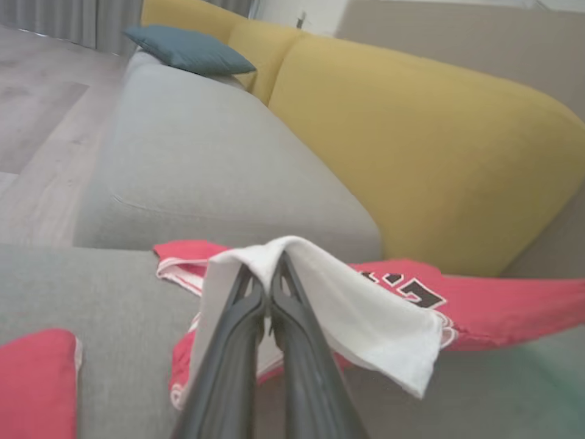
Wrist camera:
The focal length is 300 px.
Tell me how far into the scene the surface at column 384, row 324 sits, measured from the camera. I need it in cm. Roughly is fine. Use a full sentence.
The distance between the lens and the surface at column 384, row 324 is 14 cm.
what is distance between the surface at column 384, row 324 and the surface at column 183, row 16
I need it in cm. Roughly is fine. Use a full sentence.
The distance separating the surface at column 384, row 324 and the surface at column 183, row 16 is roughly 270 cm.
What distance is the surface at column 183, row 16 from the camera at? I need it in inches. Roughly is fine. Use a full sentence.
The estimated depth of the surface at column 183, row 16 from the camera is 86 in.
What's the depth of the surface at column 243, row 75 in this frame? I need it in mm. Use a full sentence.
The surface at column 243, row 75 appears at a camera distance of 1636 mm.
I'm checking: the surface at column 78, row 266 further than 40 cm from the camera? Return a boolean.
False
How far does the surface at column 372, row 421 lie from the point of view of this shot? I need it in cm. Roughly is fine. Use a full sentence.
Measured from the camera, the surface at column 372, row 421 is 21 cm away.
